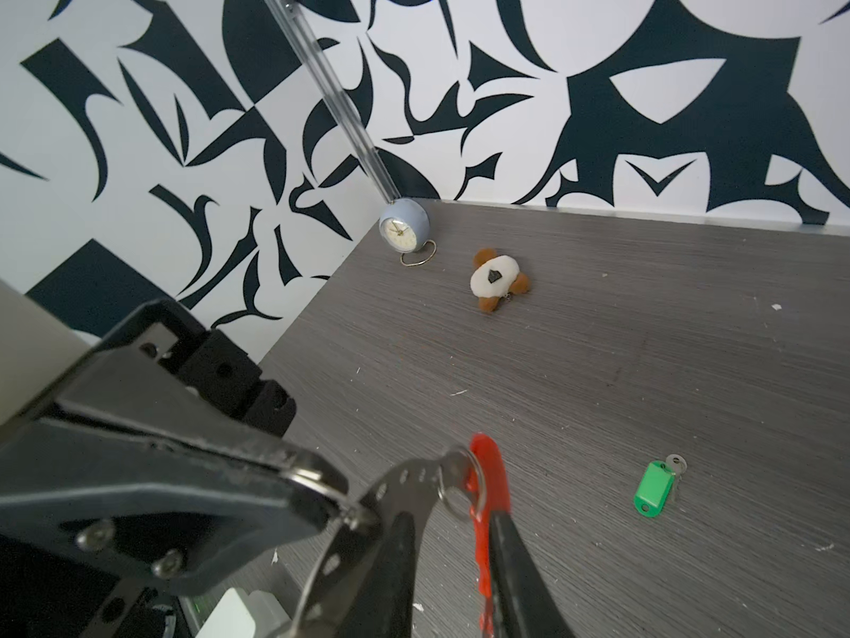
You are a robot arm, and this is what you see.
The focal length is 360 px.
Of the red bar near 494,497 and the green-headed key near 653,489, which do my fingertips lie closer to?
A: the green-headed key
B: the red bar
B
if the hand moves 9 inches straight ahead, does it still fall short of the white-and-brown plush near 496,279
A: Yes
B: No
A
What lateral offset separates the white-and-brown plush near 496,279 from the gripper's fingertips?
A: 2.6 inches to the right
B: 2.6 inches to the left
A
